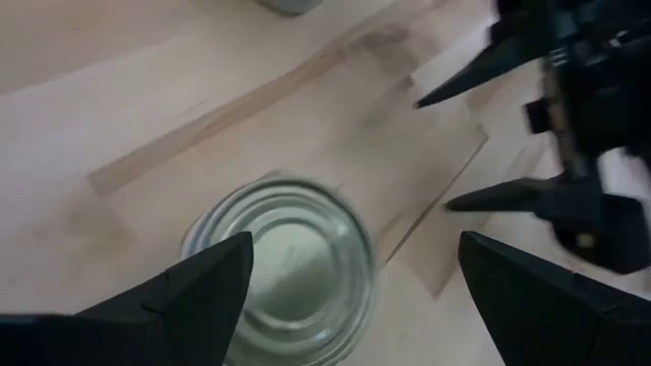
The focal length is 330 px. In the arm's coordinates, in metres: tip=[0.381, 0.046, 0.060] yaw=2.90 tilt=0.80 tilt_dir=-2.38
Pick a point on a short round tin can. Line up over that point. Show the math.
Short round tin can: pixel (312, 288)
Going straight down, the gripper lands at: (314, 252)
Gap right in the image: about -0.001 m
Gap up in the image: about -0.015 m
Image right, in the arm's axes = (cos(yaw), sin(yaw)) = (cos(2.90), sin(2.90)) = (-0.971, 0.239)
Image up, in the arm's axes = (-sin(yaw), cos(yaw)) = (-0.239, -0.971)
Move = gap right * image right + gap up * image up = -0.001 * (-0.971, 0.239) + (-0.015) * (-0.239, -0.971) = (0.005, 0.014) m
Target = tip + move = (0.381, 0.046) + (0.005, 0.014) = (0.386, 0.060) m
Length of the move = sqrt(0.005^2 + 0.014^2) = 0.015 m
Lined up already (within 0.02 m)? 0.015 < 0.02, so yes
